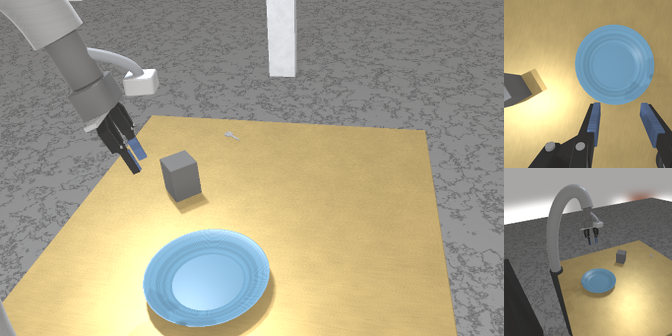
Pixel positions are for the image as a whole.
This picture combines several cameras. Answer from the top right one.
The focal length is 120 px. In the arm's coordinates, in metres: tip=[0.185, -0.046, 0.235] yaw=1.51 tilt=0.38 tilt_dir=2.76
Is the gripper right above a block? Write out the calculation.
Block: at (508, 90)
Spot straight below the gripper: (602, 93)
Offset right in the picture ~ -0.191 m
Offset up in the picture ~ 0.010 m
Picture right, in the arm's axes = (cos(yaw), sin(yaw)) = (cos(1.51), sin(1.51)) = (0.061, 0.998)
Picture up, in the arm's axes = (-sin(yaw), cos(yaw)) = (-0.998, 0.061)
Move = offset right * picture right + offset up * picture up = -0.191 * (0.061, 0.998) + 0.010 * (-0.998, 0.061) = (-0.022, -0.190) m
New position = tip + move = (0.185, -0.046) + (-0.022, -0.190) = (0.163, -0.236) m
Distance to move = sqrt((-0.022)**2 + (-0.190)**2) = 0.191 m
Lined up (within 0.02 m)? 0.191 >= 0.02, so no
